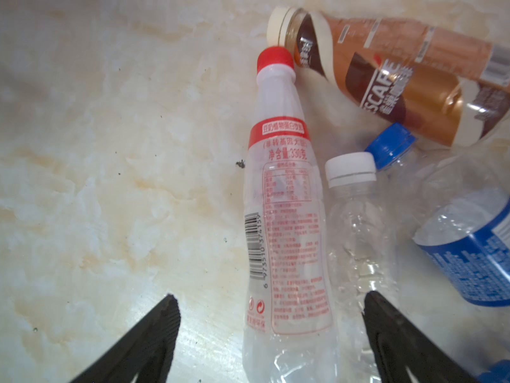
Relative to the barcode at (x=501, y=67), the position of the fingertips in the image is lower.
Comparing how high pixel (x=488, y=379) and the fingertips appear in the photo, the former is lower.
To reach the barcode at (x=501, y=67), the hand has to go right.
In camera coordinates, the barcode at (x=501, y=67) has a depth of 116 millimetres.
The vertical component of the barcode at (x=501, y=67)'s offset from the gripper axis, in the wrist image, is 87 millimetres up.
